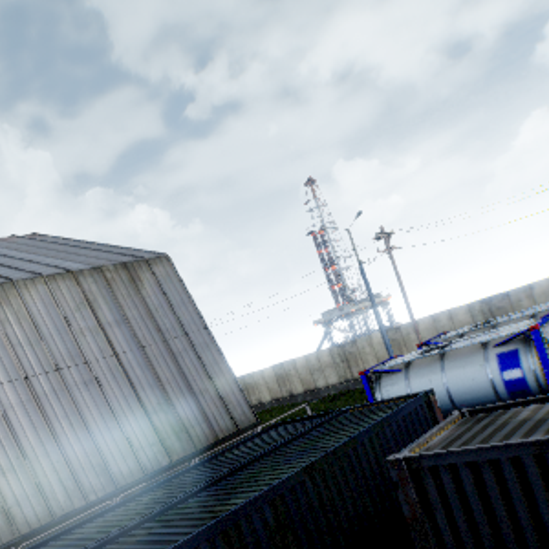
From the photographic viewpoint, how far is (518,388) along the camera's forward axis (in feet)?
68.2

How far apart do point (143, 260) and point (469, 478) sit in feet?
75.4

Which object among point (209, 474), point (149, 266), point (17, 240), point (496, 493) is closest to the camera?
point (496, 493)

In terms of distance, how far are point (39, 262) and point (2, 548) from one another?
14.1 meters

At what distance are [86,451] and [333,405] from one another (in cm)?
2073

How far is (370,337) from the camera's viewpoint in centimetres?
4347

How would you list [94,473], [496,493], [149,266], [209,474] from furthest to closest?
[149,266] > [94,473] > [209,474] > [496,493]

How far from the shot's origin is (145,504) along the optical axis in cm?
1211

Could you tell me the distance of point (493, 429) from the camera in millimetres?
9306

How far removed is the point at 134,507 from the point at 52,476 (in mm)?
9502

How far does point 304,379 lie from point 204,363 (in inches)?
834

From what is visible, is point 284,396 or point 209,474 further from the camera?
point 284,396

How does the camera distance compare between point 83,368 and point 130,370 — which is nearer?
point 83,368

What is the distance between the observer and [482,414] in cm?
1053

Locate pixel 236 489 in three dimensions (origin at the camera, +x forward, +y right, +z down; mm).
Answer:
(10657, -723, 4155)

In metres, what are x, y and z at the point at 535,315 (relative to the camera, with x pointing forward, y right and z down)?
(25.84, 10.58, 2.04)

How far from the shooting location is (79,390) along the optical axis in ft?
74.0

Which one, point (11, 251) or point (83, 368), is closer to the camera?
point (83, 368)

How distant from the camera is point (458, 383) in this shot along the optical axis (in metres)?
22.0

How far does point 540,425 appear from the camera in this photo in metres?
8.77

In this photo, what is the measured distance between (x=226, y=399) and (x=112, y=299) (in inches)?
280

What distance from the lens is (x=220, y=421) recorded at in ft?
86.5

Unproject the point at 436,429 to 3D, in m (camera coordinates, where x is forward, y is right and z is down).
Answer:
(10.02, 2.71, 2.70)
